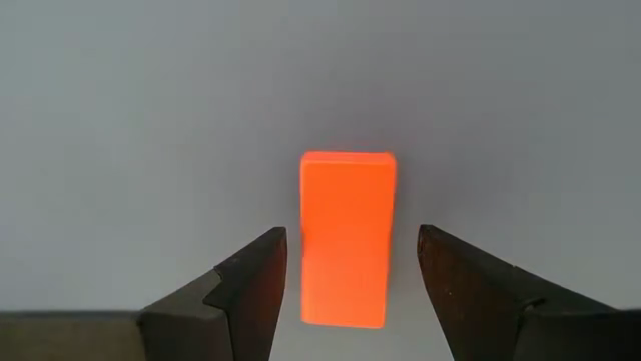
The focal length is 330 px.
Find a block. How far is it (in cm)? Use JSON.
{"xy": [348, 239], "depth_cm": 11.2}
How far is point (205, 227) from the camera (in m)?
0.130
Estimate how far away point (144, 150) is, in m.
0.121
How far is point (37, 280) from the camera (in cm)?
14.8
